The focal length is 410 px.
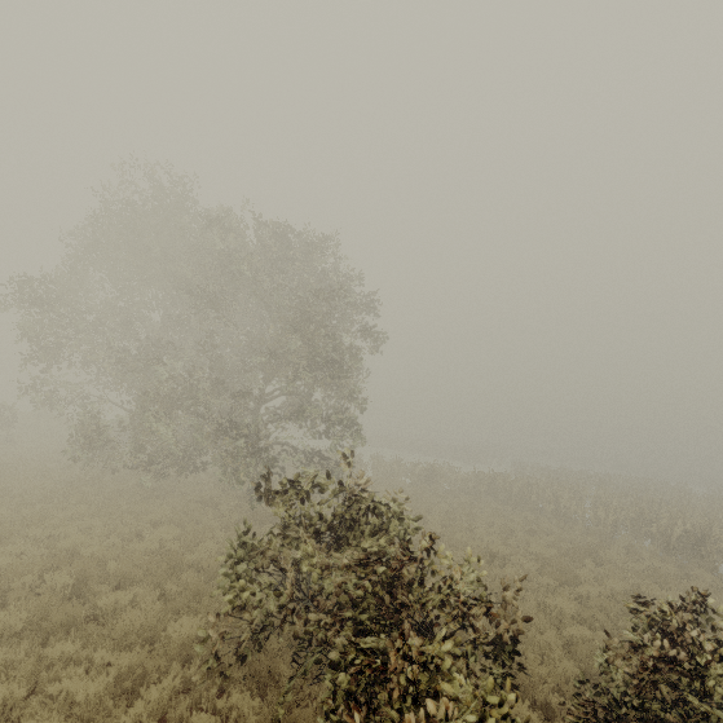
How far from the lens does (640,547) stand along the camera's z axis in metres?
17.1

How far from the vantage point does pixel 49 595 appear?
8645mm

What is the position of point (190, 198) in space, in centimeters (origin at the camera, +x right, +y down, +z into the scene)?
(-818, -790, 2004)

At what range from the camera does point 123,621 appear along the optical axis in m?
8.37

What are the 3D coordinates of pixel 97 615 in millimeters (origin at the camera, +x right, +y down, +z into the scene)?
(-5270, 5062, 8822)

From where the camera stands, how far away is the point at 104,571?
1086cm

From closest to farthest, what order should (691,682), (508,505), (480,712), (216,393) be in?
(480,712), (691,682), (216,393), (508,505)

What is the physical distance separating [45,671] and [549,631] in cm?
906

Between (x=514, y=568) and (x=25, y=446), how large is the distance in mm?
28221

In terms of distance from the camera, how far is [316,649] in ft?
18.0

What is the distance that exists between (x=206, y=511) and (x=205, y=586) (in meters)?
6.87

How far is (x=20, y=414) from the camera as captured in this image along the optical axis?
33970 millimetres

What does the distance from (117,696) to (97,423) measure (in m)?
13.3

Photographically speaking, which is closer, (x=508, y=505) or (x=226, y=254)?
(x=226, y=254)

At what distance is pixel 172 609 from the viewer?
8.99 meters

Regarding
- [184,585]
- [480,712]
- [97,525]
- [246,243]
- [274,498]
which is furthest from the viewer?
[246,243]

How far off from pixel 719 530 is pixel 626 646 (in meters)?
18.6

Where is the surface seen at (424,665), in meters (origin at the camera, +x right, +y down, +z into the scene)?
(0.58, 2.70, 3.79)

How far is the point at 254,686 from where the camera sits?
676cm

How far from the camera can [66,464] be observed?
20767 millimetres

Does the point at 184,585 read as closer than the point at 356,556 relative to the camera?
No

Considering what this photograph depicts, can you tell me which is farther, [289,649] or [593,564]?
[593,564]
